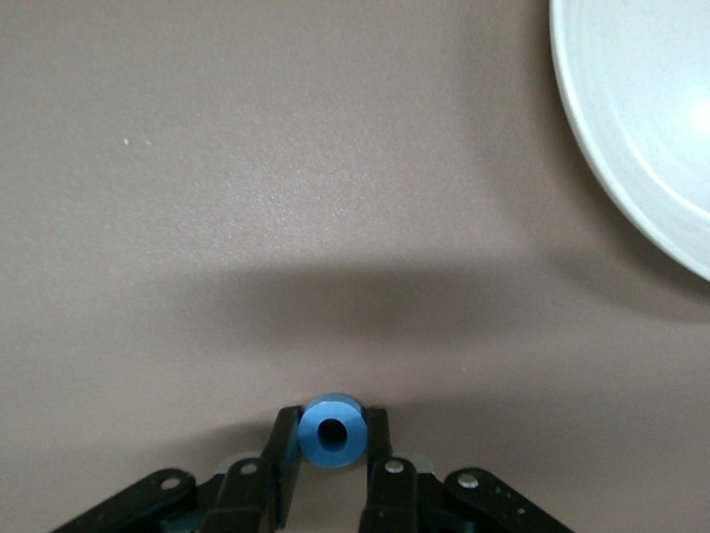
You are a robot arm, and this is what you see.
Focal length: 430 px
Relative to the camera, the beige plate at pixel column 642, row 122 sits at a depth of 15.3 centimeters.
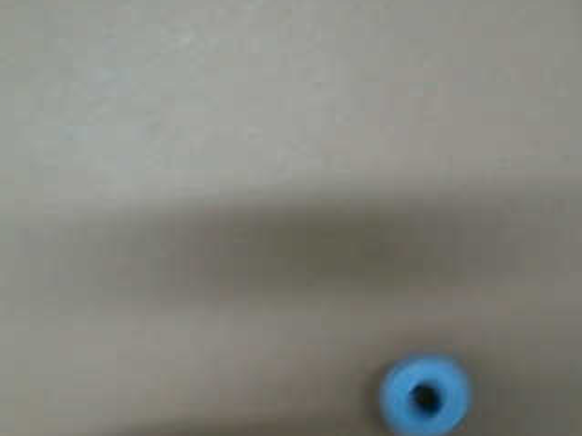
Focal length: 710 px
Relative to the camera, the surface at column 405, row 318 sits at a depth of 21.8 centimeters.
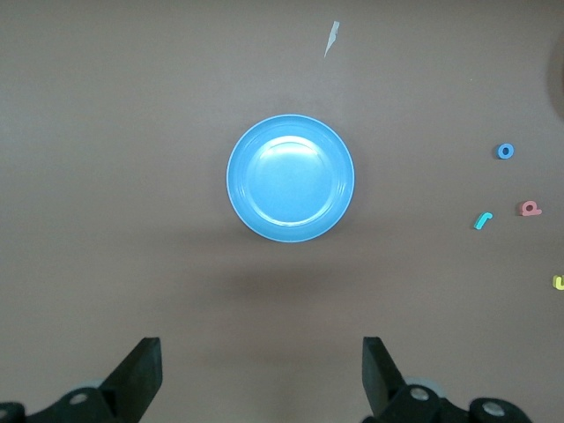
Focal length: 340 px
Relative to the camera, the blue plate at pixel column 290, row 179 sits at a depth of 54.5 centimeters.
